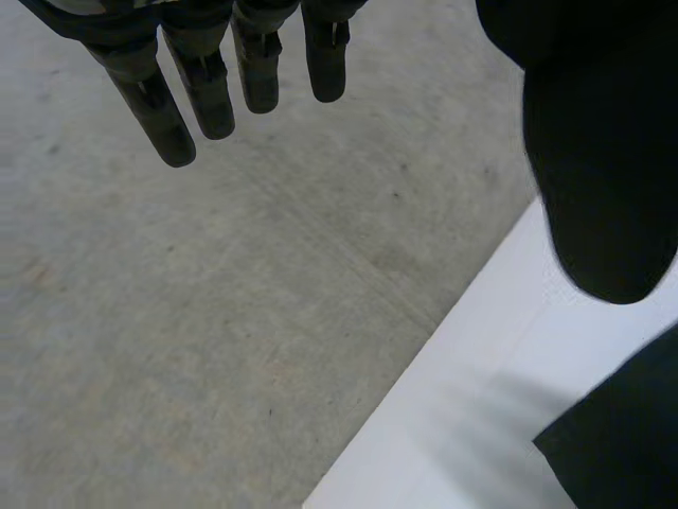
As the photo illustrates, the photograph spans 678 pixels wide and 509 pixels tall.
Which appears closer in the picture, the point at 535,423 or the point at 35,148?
the point at 535,423

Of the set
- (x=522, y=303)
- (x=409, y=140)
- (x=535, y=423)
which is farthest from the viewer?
(x=409, y=140)

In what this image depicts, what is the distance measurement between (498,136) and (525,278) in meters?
0.219

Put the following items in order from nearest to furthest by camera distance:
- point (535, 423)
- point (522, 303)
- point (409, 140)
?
point (535, 423) → point (522, 303) → point (409, 140)

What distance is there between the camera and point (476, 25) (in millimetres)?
580

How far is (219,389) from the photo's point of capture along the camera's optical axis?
1.604ft

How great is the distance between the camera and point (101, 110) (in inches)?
18.98

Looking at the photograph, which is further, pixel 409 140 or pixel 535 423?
pixel 409 140

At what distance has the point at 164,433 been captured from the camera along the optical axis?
0.475 meters

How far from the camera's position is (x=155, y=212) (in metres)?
0.487

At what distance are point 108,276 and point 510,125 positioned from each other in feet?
1.814

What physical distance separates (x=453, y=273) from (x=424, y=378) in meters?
0.148

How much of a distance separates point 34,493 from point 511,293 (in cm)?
56.8

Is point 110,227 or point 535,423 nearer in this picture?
point 535,423

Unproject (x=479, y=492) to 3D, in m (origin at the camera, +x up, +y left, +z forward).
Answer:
(-0.183, -0.108, 0.321)

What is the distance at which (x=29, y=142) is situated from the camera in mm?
466

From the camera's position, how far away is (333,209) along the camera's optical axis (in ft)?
1.726

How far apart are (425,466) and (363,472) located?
9.1 cm

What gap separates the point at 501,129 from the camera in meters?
0.575

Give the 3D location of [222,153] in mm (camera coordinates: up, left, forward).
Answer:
(127, 142, 505)

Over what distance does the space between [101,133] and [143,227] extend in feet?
0.395

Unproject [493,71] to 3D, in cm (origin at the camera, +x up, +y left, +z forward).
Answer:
(26.1, -21.4, 57.8)

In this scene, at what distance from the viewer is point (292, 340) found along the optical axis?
1.665 feet
